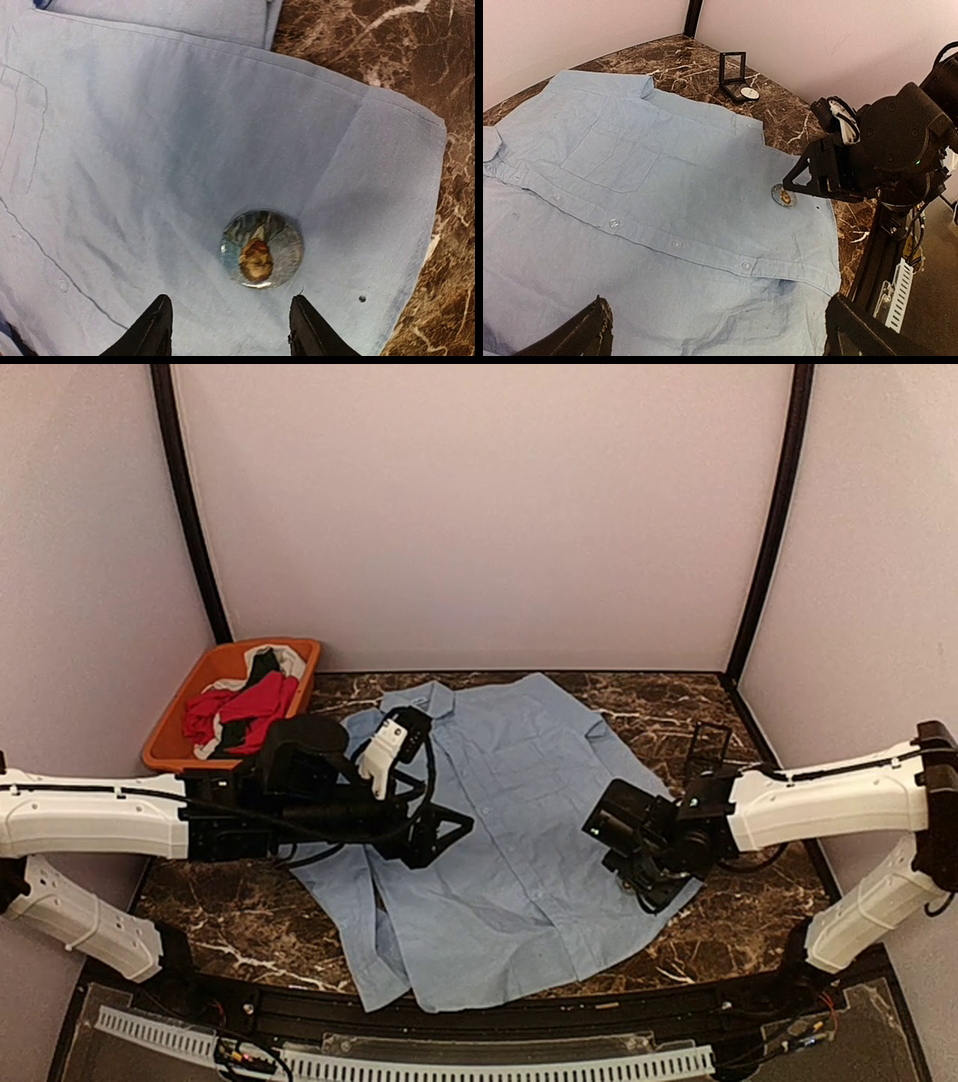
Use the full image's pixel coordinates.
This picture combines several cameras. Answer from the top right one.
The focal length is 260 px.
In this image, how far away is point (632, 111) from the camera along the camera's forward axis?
420 mm

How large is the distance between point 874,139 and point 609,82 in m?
0.43

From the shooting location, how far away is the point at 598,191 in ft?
1.06

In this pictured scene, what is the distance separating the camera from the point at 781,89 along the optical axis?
24.32 inches

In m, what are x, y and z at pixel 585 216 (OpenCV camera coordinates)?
(-0.165, 0.047, 0.296)

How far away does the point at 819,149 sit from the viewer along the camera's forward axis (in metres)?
0.27

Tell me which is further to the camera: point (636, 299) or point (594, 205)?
point (594, 205)

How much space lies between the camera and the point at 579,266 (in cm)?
25.6

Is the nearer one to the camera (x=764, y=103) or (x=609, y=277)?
(x=609, y=277)

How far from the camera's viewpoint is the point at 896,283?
333 millimetres

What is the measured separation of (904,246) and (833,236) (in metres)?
0.19

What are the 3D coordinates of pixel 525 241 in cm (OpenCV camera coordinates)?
(-23.5, 7.8, 24.9)

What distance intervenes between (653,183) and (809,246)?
9.27 inches

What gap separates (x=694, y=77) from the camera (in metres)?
0.56

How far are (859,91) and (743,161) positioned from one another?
414mm

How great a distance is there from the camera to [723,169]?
0.40 m

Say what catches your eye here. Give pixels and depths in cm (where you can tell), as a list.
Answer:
- small black display stand (733, 70): 59.5 cm
- white disc (749, 94): 54.3 cm
- brooch (783, 196)

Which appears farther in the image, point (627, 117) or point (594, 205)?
point (627, 117)
